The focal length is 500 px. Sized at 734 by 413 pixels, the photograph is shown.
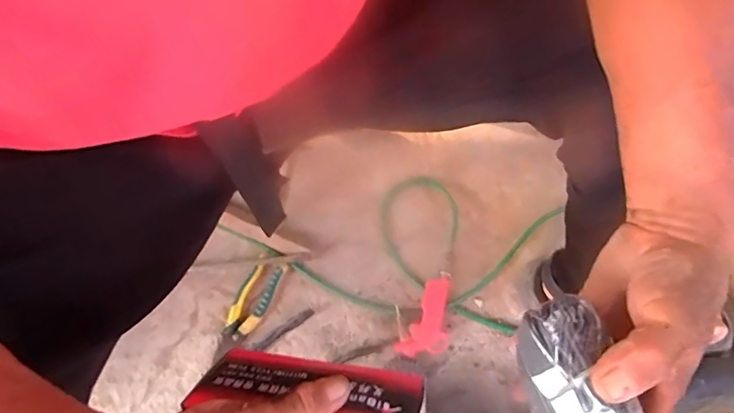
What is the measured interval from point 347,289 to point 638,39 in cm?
56.0

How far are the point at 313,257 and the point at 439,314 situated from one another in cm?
21.4

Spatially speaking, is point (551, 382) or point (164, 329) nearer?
point (551, 382)

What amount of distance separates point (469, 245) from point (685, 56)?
1.790 ft

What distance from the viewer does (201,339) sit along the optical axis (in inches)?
30.01

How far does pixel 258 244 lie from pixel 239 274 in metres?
0.055

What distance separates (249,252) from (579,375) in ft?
2.024

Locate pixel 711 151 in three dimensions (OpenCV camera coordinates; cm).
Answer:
(20.0, -3.2, 28.9)

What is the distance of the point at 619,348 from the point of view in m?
0.256

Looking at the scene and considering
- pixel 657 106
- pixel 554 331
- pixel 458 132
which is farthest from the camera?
pixel 458 132

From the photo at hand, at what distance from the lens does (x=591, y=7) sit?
0.337m

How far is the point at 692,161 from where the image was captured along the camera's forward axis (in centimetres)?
29.5

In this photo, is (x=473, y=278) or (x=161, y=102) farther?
(x=473, y=278)

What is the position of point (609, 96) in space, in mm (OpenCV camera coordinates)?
(172, -78, 354)

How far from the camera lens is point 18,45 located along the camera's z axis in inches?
9.55

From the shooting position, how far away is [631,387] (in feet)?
0.810

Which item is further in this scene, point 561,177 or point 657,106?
point 561,177

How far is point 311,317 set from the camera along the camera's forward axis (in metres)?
0.764

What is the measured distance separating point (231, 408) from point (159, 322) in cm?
55.6

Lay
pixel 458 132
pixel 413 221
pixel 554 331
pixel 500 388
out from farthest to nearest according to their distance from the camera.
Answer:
pixel 458 132 > pixel 413 221 > pixel 500 388 > pixel 554 331

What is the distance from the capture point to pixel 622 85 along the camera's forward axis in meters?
0.327

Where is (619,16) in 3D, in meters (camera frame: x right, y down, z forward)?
(0.162, -0.122, 0.320)

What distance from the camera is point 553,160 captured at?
84.8 cm
